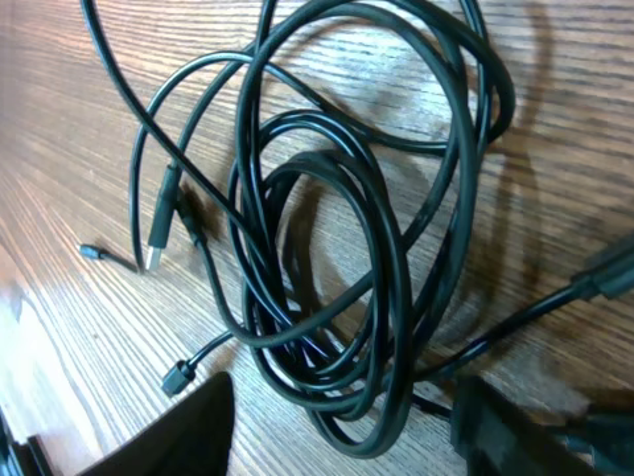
1. Looking at this photo, what's the depth of pixel <333, 224>, in centimetres? Leave out the unit.
14.8
2. Estimate how far from the lens pixel <49, 138> is. Give it in centimetres. Leave out the unit.
35.7
3. Pixel <126, 131> is it farther from camera than pixel <617, 76>?
yes
4. What depth would a depth sensor at the camera report for pixel <399, 415>, in centimetres? Leave out the unit.
10.5
5. From this vantage point, how far off is pixel <316, 380>, in centimetres? Leave out the unit.
13.5
6. Depth estimate for pixel <383, 70>, please. Give it in centimetres. Leave out the unit.
13.1
